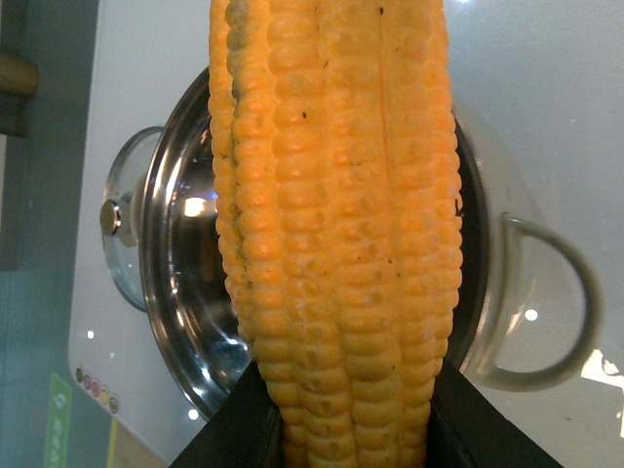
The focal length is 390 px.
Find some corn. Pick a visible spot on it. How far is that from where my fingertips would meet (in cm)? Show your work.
Where the fingertips would meet: at (342, 325), depth ~ 10.0 cm
Corn: at (336, 179), depth ~ 6.3 cm
Ahead = object depth - fingertip depth = 6.3 - 10.0 = -3.7 cm
Right of the fingertips ~ -0.4 cm
Down from the fingertips ~ -3.2 cm
Distance = sqrt(ahead**2 + right**2 + down**2) = sqrt((-3.7)**2 + (-0.4)**2 + (-3.2)**2) = 4.9 cm
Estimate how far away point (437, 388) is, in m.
0.07
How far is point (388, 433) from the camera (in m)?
0.07
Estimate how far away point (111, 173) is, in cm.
54.7
